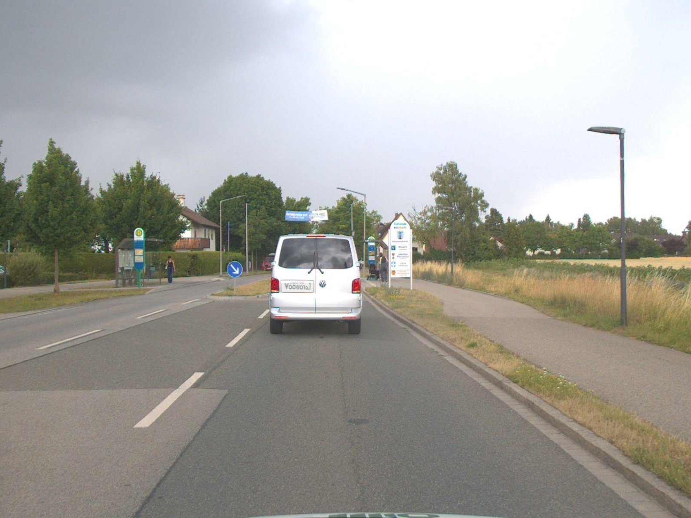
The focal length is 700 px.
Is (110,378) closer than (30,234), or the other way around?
(110,378)

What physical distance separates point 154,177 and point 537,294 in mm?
27595

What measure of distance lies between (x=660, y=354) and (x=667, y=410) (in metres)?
4.67

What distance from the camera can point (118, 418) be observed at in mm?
6629

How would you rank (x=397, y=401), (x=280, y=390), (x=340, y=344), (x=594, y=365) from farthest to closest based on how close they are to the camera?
(x=340, y=344) > (x=594, y=365) > (x=280, y=390) > (x=397, y=401)

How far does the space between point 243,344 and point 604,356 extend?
6.09 m

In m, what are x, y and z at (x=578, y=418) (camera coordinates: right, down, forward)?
(2.13, 1.39, 6.39)

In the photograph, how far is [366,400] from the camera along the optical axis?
24.6ft

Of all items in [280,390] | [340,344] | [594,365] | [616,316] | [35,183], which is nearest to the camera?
[280,390]

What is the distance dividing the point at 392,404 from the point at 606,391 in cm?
254

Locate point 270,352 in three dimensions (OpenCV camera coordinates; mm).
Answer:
(-1224, 1447, 11404)

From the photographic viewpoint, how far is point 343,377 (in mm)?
9089

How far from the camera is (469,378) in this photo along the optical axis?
8992 mm

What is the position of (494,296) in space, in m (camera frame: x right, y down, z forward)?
(5.88, 1.42, 27.50)

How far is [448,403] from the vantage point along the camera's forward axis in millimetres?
7464

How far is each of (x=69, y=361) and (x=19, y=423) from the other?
164 inches

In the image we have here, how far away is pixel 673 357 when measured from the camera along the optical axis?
10.9m

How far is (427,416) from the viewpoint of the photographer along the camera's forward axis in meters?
6.78

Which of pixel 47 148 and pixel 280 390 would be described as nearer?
pixel 280 390

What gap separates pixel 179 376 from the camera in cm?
891

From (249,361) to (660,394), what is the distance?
5.45 metres

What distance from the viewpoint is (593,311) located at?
672 inches

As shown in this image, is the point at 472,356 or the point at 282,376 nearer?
the point at 282,376
